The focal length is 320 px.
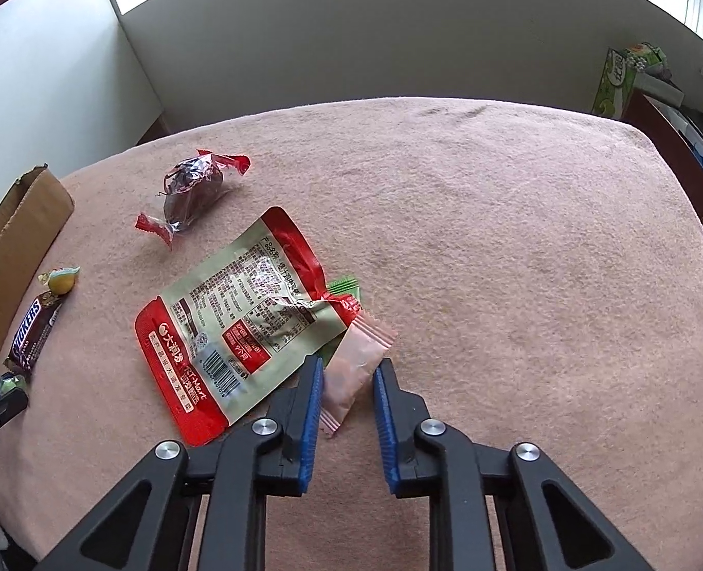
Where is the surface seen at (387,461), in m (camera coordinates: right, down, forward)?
(0.010, 0.047, 0.075)

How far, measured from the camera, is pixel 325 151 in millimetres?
204

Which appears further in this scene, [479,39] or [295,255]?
[479,39]

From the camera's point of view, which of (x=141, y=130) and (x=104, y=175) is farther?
(x=141, y=130)

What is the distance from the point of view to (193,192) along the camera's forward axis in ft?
0.568

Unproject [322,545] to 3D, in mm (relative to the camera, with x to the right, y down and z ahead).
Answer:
(-10, 99, 90)

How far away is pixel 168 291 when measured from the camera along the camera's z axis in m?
0.143

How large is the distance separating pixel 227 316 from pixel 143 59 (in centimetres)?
80.9

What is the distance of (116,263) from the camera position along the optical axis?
183mm

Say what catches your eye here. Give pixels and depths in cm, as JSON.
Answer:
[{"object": "pink sachet", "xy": [353, 368], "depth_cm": 12.0}, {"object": "red-ended wrapper", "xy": [193, 188], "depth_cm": 17.2}, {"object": "green sachet", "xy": [342, 287], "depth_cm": 14.9}, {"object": "red-and-beige pouch", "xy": [234, 321], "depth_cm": 12.8}]

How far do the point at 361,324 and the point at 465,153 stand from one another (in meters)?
0.138

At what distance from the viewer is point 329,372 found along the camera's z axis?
0.120m

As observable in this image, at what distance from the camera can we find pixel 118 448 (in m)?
0.115

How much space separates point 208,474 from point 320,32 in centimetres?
71.0

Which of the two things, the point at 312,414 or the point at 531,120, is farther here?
the point at 531,120

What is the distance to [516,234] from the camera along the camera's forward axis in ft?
0.496

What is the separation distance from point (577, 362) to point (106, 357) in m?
0.250

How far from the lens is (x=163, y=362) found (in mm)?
129
